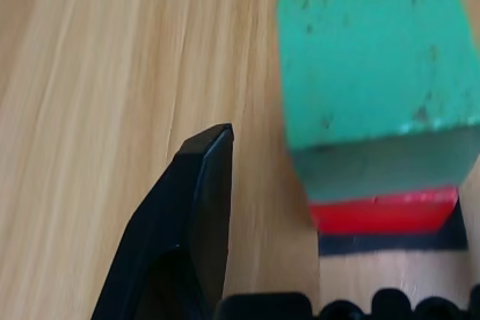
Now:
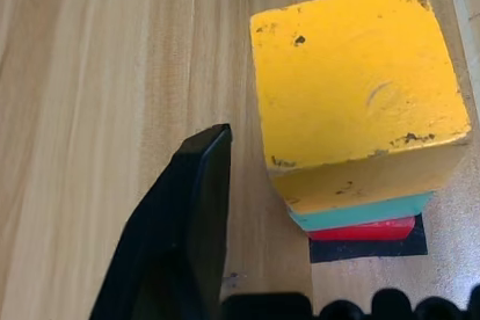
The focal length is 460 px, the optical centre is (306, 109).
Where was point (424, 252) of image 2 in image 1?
[466, 248]
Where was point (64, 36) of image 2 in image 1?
[46, 0]
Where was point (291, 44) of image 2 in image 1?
moved
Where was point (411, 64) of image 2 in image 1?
moved
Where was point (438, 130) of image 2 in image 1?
moved
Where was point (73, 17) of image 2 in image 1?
out of view
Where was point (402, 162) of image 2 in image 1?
moved
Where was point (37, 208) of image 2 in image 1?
out of view
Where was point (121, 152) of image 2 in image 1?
[98, 125]
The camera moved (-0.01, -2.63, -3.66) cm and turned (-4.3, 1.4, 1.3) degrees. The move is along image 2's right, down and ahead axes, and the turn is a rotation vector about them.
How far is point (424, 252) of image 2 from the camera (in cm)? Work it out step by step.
Match in image 1: (466, 248)
Lens distortion: small
Without the rotation = (466, 248) rotated by (4.3, -1.4, -1.3) degrees = (453, 207)
Shift in y = 207 - 252 = -45 px
Pixels from centre = 207 - 109 = 98 px
Depth = (focal length · move down - pixels from centre · move ahead) / shift = (460 · (-2.63) - 98 · (-3.66)) / (-45) = (-1209.8 - (-358.68)) / (-45) = -851.12 / (-45) = 18.9 cm
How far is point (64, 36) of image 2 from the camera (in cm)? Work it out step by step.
Match in image 1: (46, 0)
Lens distortion: small
Without the rotation = (46, 0) rotated by (4.3, -1.4, -1.3) degrees = (22, -33)
Shift in y = -33 - 36 = -69 px
Pixels from centre = -33 - 109 = -142 px
Depth = (focal length · move down - pixels from centre · move ahead) / shift = (460 · (-2.63) - (-142) · (-3.66)) / (-69) = (-1209.8 - 519.72) / (-69) = -1729.52 / (-69) = 25.1 cm
